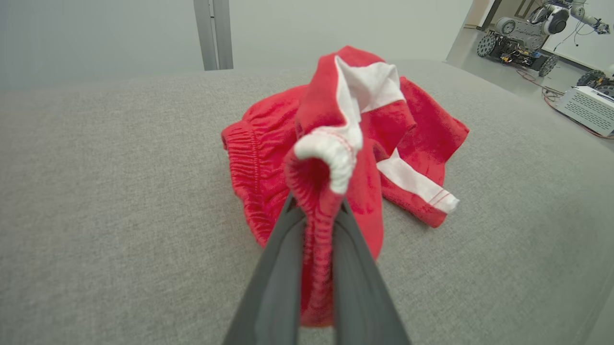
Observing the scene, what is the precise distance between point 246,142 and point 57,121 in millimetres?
220

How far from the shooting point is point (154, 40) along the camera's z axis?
1.722ft

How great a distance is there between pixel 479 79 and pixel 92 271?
27.08 inches

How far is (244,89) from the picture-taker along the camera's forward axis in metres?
0.302

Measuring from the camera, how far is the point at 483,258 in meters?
0.176

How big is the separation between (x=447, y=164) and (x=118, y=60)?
0.681 metres

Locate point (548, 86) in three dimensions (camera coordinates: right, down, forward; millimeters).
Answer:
(2071, -676, 1900)

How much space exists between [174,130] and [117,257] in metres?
0.124

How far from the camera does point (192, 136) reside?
0.217 meters

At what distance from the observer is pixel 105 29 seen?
1.546ft

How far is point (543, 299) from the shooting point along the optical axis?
0.543ft

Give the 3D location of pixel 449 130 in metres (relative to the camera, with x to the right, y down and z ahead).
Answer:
(0.135, -0.032, 0.219)

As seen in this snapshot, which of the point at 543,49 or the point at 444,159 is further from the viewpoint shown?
the point at 543,49

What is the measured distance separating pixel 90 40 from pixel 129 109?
0.409 metres

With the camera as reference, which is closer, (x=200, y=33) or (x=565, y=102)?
(x=200, y=33)

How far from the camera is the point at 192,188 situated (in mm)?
175

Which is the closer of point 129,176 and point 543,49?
point 129,176

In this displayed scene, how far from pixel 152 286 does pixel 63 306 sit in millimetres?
44

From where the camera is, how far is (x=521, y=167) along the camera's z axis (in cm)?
26.6

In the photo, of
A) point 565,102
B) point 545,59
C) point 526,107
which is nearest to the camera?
point 526,107

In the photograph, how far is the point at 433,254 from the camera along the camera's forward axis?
6.69 inches

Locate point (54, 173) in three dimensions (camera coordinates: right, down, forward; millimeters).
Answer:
(-191, 7, 168)

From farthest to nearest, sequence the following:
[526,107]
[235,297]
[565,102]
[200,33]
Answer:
[565,102], [200,33], [526,107], [235,297]
